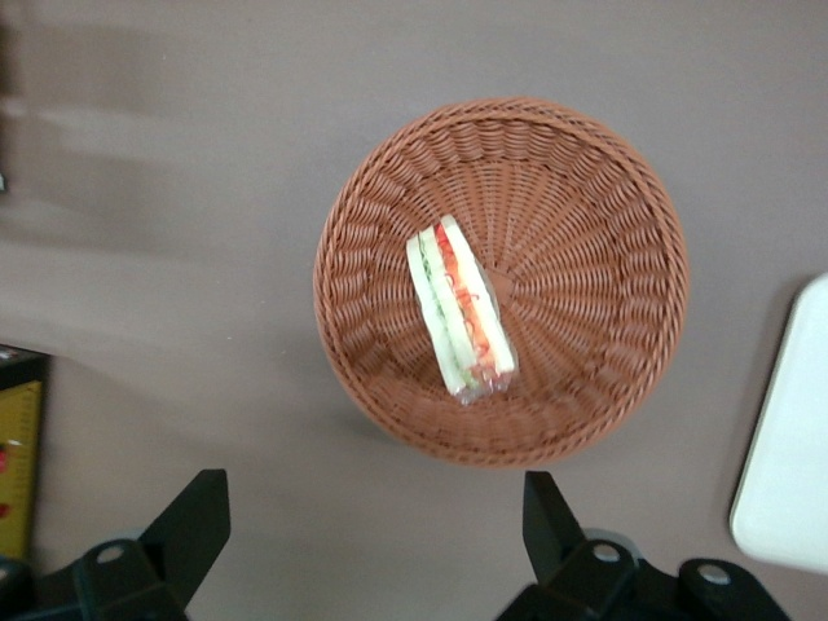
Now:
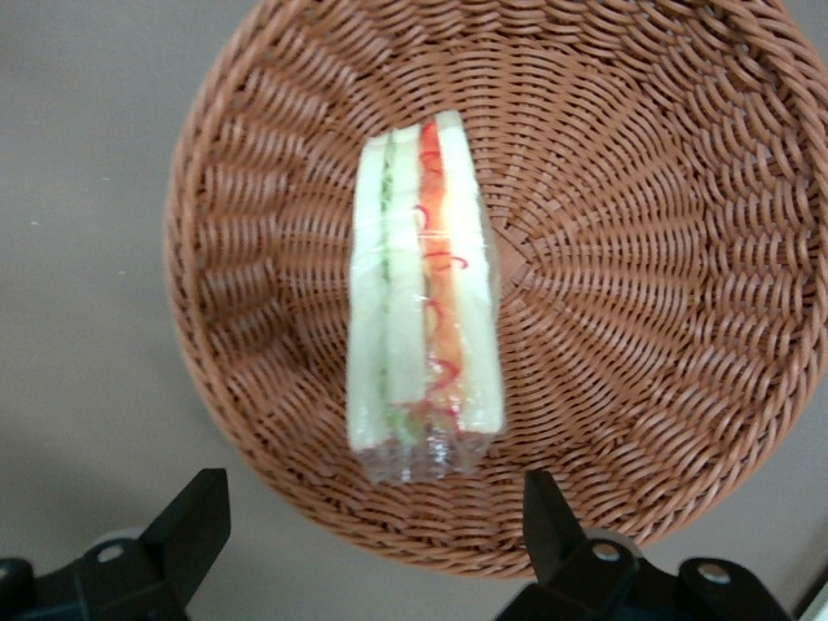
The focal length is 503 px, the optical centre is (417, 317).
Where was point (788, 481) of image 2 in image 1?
[714, 365]
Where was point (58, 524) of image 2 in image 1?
[281, 513]
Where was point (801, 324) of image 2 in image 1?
[666, 274]
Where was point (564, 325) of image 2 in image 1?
[545, 310]
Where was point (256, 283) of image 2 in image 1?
[366, 335]
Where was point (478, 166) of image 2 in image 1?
[470, 238]
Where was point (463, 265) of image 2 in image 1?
[477, 298]
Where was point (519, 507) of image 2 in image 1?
[550, 421]
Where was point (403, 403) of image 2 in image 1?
[468, 368]
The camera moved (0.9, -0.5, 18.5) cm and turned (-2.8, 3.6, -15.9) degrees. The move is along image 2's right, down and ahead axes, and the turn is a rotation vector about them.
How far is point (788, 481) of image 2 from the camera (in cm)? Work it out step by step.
Same point in image 1: (714, 365)
Lens distortion: small
Corrected for the turn = (714, 365) rotated by (2.8, -3.6, 15.9) degrees = (651, 411)
Shift in x = 651 - 788 = -137 px
Pixels from centre = 651 - 417 = 234 px
Depth = (focal length * move right - pixels from centre * move ahead) / shift = (503 * 0.9 - 234 * 18.5) / (-137) = (452.7 - 4329) / (-137) = -3876.3 / (-137) = 28.3 cm
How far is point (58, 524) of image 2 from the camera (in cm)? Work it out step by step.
Same point in image 1: (281, 513)
Lens distortion: small
Corrected for the turn = (281, 513) rotated by (2.8, -3.6, 15.9) degrees = (203, 440)
Shift in x = 203 - 58 = 145 px
Pixels from centre = 203 - 417 = -214 px
Depth = (focal length * move right - pixels from centre * move ahead) / shift = (503 * 0.9 - (-214) * 18.5) / 145 = (452.7 - (-3959)) / 145 = 4411.7 / 145 = 30.4 cm
